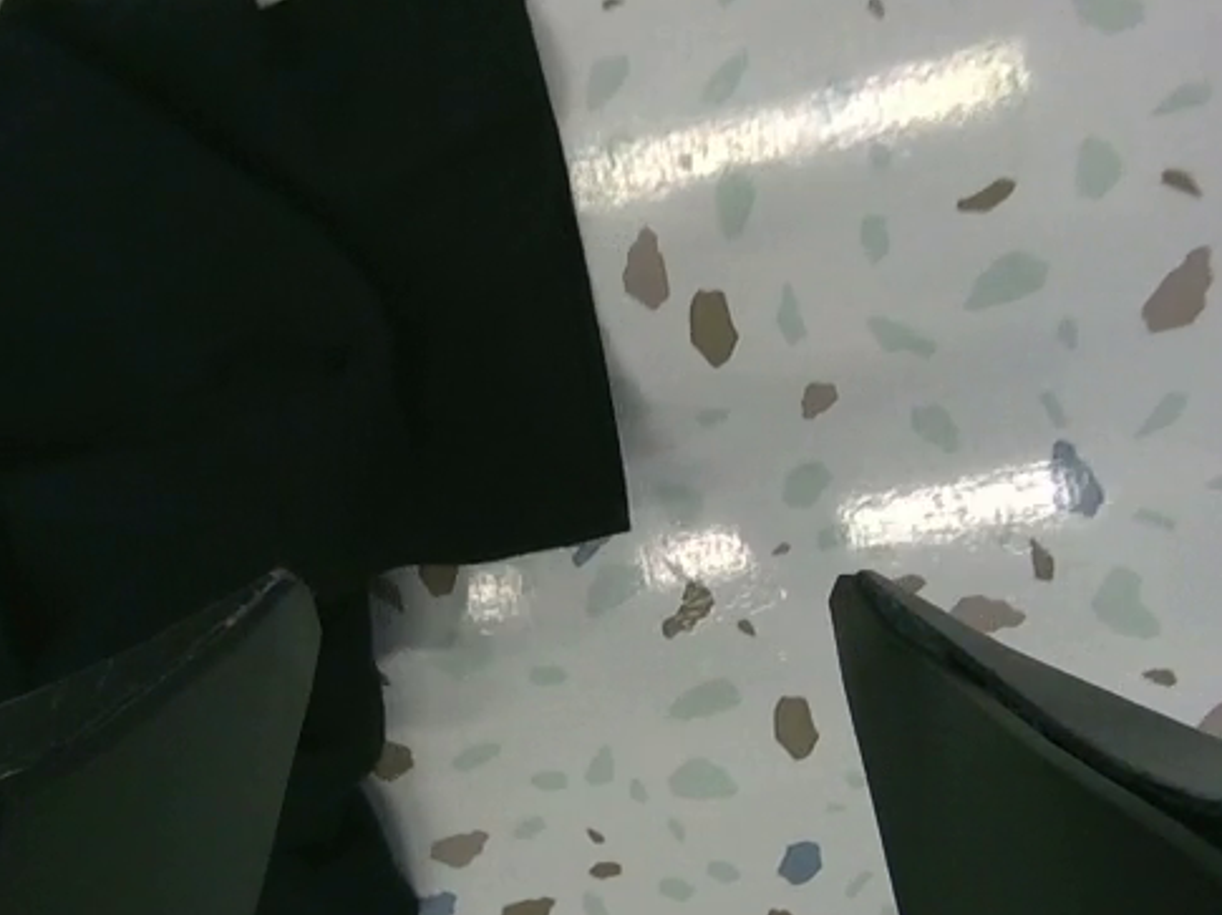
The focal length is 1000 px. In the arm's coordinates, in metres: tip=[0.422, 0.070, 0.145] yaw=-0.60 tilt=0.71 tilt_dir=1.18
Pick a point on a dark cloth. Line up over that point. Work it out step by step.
Dark cloth: pixel (215, 301)
Going straight down, the gripper lands at: (655, 446)
Error right in the image ≈ -0.121 m
Error up in the image ≈ 0.039 m
Image right, in the arm's axes = (cos(yaw), sin(yaw)) = (cos(-0.60), sin(-0.60)) = (0.825, -0.565)
Image up, in the arm's axes = (-sin(yaw), cos(yaw)) = (0.565, 0.825)
Move = error right * image right + error up * image up = -0.121 * (0.825, -0.565) + 0.039 * (0.565, 0.825) = (-0.078, 0.101) m
New position = tip + move = (0.422, 0.070) + (-0.078, 0.101) = (0.344, 0.171) m
Length of the move = sqrt((-0.078)^2 + 0.101^2) = 0.128 m
Lined up to begin with (within 0.02 m)? 0.128 >= 0.02, so no
